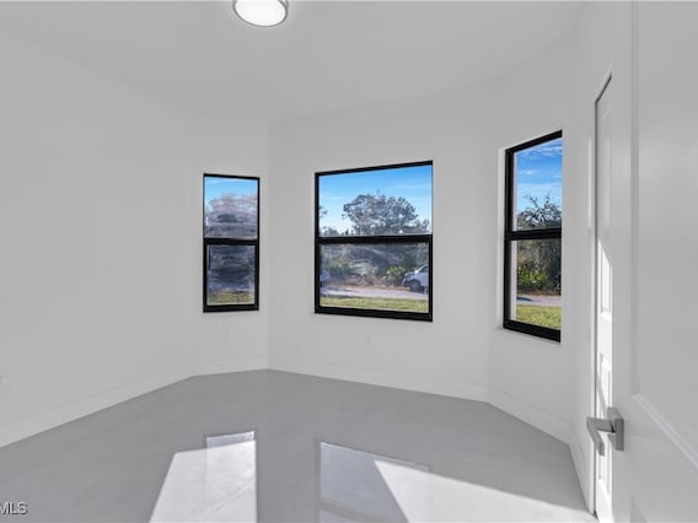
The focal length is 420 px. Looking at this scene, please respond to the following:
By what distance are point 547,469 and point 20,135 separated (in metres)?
4.17

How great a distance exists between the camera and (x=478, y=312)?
12.6ft

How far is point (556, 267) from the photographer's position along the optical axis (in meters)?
3.21

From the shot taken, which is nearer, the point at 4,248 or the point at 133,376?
the point at 4,248

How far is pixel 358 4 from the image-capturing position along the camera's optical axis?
2.62 metres

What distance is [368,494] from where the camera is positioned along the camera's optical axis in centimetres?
231

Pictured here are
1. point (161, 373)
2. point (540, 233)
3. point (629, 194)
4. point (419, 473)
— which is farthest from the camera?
point (161, 373)

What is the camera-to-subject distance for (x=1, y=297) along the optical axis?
2.82m

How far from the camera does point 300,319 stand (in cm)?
473

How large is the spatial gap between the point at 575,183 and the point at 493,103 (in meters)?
1.33

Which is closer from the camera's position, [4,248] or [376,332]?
[4,248]

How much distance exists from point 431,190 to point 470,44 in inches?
53.2

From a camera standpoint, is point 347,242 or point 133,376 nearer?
point 133,376

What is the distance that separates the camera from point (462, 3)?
8.65 ft

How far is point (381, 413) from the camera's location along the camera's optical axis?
138 inches

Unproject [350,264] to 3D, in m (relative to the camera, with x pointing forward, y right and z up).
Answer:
(4.62, 0.02, -0.03)

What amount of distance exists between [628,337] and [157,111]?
4.36m

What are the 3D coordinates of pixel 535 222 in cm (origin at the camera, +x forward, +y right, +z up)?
(342, 148, 31)

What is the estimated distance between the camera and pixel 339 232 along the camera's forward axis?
464 cm

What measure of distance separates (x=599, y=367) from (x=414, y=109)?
2923mm

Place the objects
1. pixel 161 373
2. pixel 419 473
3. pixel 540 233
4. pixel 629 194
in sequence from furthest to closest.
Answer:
pixel 161 373
pixel 540 233
pixel 419 473
pixel 629 194

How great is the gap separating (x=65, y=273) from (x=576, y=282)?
146 inches

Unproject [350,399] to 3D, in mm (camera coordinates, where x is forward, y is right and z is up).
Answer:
(3833, 14, -1252)
